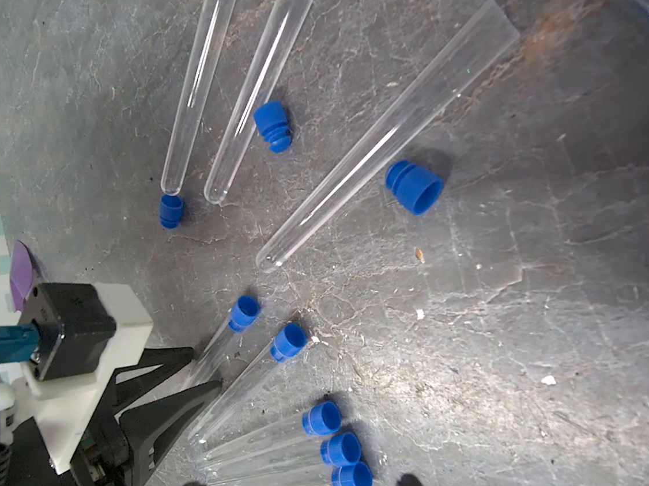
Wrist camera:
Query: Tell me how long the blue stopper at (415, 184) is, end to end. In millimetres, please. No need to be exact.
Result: 23
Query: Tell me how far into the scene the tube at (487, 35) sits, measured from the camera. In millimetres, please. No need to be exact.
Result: 136
